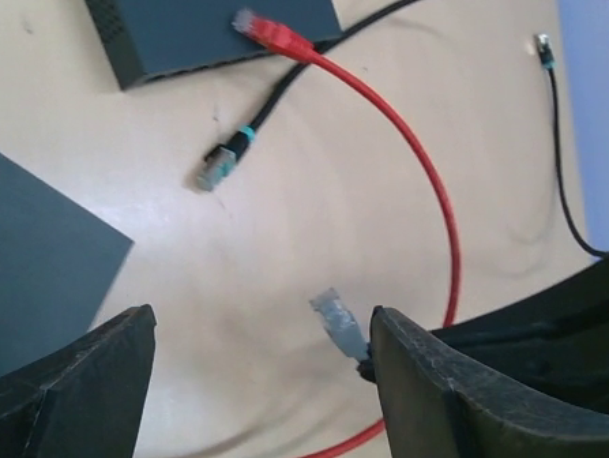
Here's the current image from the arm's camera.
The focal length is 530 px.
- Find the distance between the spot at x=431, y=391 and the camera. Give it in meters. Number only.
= 0.091
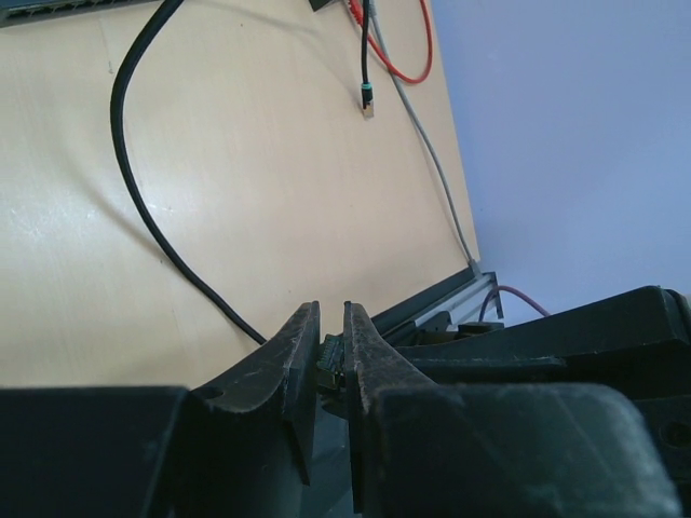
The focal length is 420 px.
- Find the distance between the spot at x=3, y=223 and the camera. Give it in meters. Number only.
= 0.239
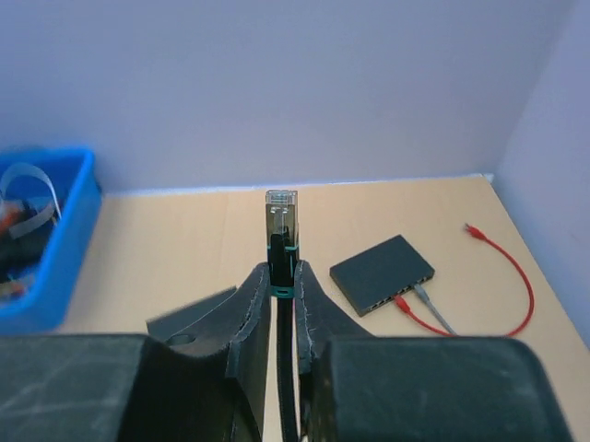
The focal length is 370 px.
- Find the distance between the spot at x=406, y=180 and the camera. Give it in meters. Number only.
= 0.837
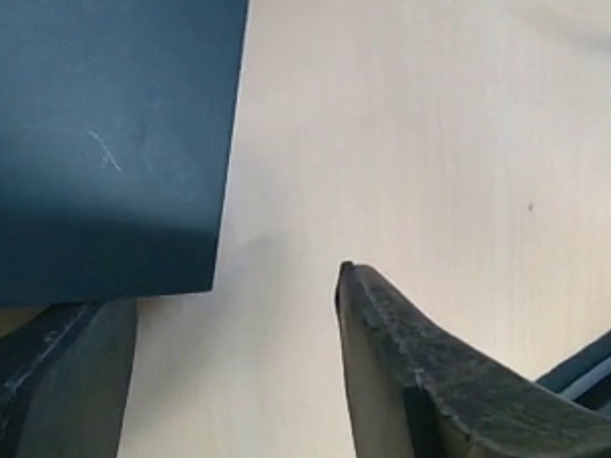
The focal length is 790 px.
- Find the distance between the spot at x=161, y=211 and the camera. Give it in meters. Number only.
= 0.128
